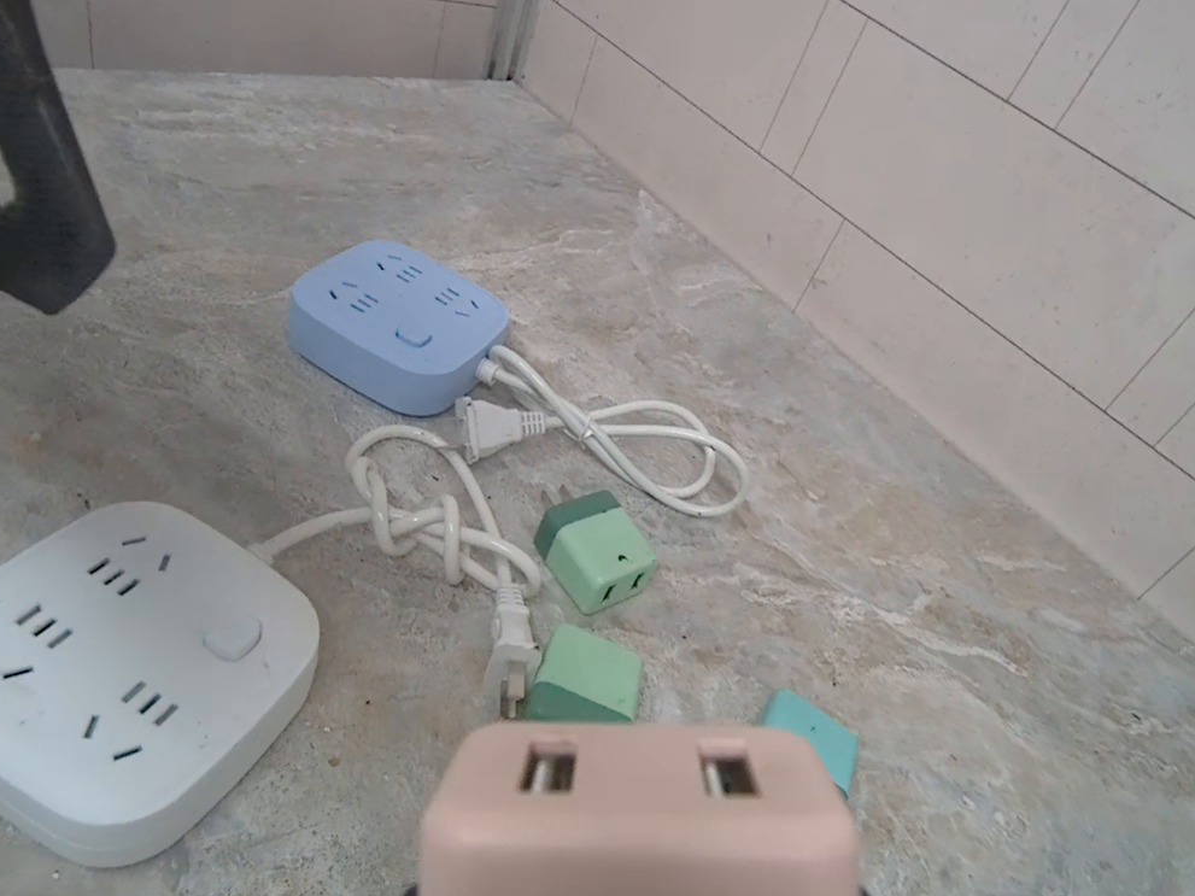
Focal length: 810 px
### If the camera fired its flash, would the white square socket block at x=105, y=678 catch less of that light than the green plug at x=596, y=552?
no

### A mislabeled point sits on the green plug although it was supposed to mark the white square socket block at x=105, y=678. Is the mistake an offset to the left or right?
right

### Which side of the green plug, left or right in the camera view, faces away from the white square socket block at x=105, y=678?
right

